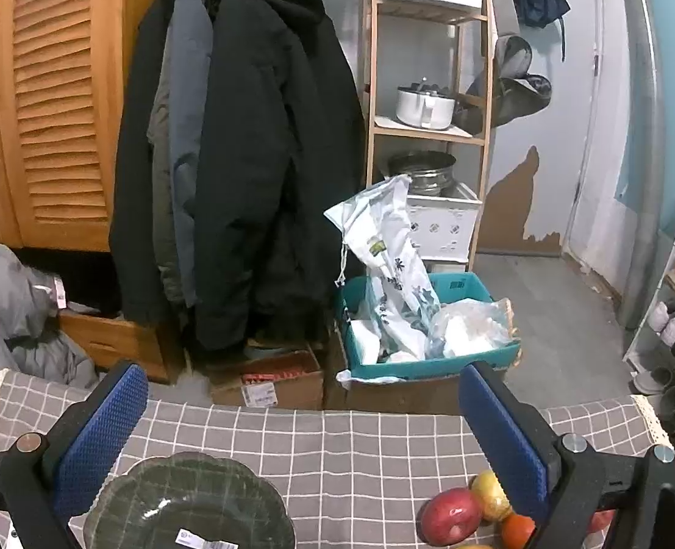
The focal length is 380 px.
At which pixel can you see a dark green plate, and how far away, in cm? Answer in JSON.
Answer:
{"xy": [189, 544], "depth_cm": 33.1}

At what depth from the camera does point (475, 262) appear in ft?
5.831

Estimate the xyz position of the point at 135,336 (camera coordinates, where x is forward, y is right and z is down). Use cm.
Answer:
(85.9, -51.9, 16.8)

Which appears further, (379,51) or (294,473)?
(379,51)

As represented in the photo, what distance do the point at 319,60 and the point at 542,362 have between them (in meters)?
1.179

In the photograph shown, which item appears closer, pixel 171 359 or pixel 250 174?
pixel 250 174

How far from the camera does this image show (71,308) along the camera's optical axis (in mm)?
869

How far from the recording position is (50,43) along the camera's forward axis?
48.9cm

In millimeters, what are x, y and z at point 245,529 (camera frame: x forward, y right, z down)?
(358, -99, 304)

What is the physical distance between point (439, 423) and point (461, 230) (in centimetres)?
52.6

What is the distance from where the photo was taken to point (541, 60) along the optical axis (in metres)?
1.358

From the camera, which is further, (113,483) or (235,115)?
(235,115)

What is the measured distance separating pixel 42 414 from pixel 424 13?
119.4 cm

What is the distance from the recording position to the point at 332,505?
38.4 centimetres

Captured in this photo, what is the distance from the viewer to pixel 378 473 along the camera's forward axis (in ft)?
1.432

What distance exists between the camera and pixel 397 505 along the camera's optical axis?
1.309 feet

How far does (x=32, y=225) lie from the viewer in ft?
2.287

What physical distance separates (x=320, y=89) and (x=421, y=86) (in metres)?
0.262
